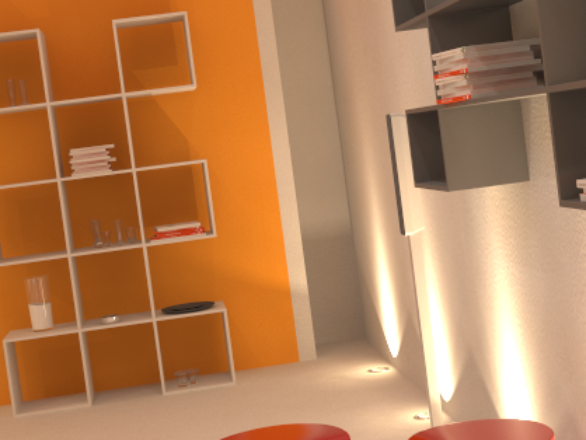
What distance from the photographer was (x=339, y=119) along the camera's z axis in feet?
23.9

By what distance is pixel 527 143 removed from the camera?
12.2 feet

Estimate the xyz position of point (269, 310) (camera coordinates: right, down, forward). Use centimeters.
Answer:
(-13, 51, 705)

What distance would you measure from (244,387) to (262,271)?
0.77 meters

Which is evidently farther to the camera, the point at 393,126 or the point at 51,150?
the point at 51,150

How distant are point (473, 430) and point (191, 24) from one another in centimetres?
411

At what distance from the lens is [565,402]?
3.71 m

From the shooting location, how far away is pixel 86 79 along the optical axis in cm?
687

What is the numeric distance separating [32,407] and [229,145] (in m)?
1.79

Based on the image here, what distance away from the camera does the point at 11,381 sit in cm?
654

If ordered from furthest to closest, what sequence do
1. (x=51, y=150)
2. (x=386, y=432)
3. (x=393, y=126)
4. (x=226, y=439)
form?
(x=51, y=150)
(x=386, y=432)
(x=393, y=126)
(x=226, y=439)

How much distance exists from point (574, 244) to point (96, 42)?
4.04 m

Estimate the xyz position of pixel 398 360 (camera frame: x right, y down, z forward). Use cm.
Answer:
(55, 73, 643)

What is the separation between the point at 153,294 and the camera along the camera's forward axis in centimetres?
697

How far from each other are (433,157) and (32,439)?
2765 mm

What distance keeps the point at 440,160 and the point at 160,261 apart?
10.0 feet

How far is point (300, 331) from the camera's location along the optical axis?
23.2 feet

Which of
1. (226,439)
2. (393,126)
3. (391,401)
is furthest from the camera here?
(391,401)

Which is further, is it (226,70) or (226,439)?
(226,70)

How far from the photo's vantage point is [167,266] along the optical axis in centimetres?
697

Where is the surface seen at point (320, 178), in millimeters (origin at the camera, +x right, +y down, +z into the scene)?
(165, -251, 7545)

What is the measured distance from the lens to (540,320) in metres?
3.85

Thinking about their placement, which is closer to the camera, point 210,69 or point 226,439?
point 226,439
